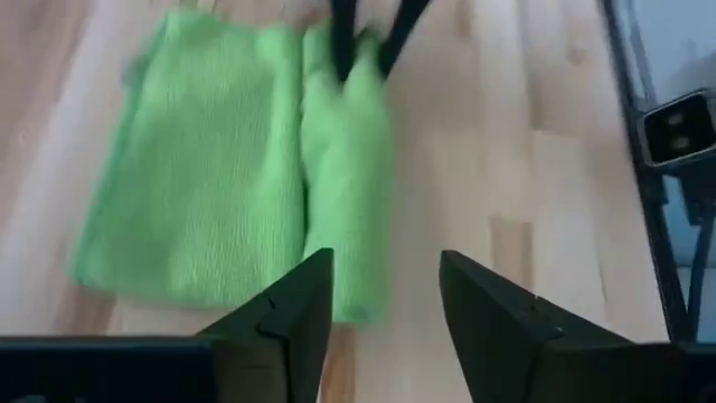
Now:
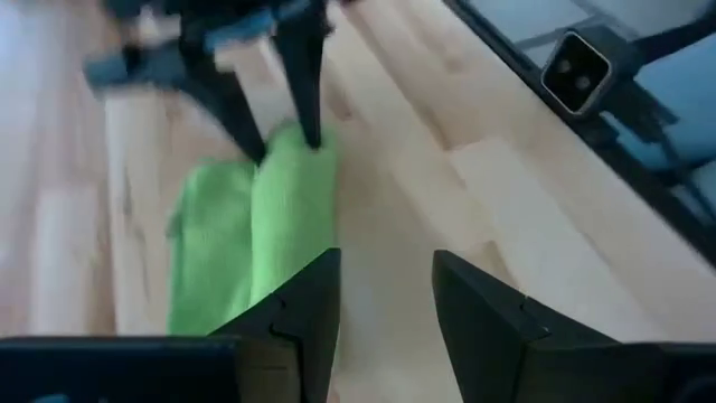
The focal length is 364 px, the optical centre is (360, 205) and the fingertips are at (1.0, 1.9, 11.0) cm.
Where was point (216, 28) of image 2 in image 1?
out of view
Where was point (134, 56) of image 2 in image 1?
out of view
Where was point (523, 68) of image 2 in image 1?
[627, 99]
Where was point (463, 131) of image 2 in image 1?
[555, 120]
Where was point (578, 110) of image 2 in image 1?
[657, 163]
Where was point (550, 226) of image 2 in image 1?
[580, 242]
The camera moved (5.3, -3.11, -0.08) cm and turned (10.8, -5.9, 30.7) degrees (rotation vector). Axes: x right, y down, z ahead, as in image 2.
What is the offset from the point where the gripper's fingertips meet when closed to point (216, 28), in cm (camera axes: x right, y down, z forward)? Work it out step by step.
Match in image 1: out of view, so can't triangulate
Depth by eye ~ 20.4 cm
Right of the camera ~ -8.2 cm
Down from the camera ~ -10.0 cm
Offset = (right, down, depth) - fingertips = (-8.2, -10.0, 20.4) - (1.0, 1.9, 11.0) = (-9.2, -11.9, 9.4) cm
Between the fingers? no
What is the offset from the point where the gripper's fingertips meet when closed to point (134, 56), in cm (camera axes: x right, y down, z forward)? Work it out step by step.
Match in image 1: out of view, so can't triangulate
Depth by eye ~ 20.0 cm
Right of the camera ~ -12.6 cm
Down from the camera ~ -8.3 cm
Offset = (right, down, depth) - fingertips = (-12.6, -8.3, 20.0) - (1.0, 1.9, 11.0) = (-13.6, -10.2, 9.0) cm
Between the fingers? no
